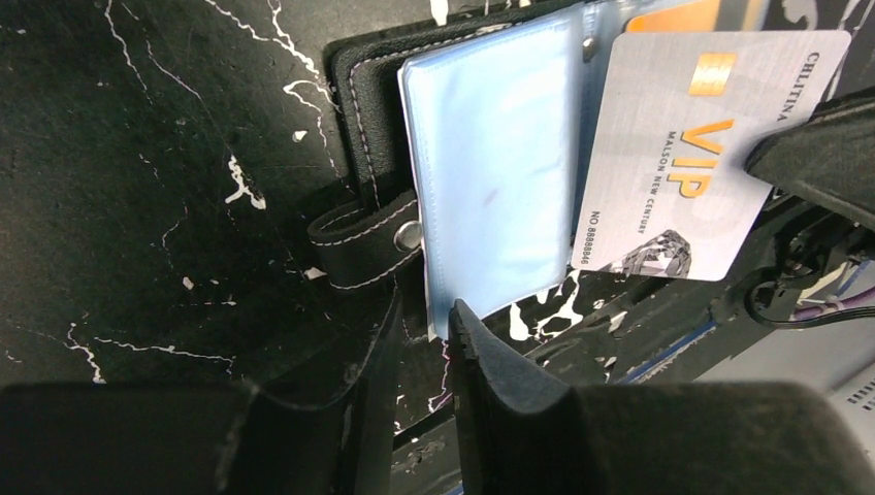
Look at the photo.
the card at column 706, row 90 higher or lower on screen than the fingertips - higher
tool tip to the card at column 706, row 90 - 10 centimeters
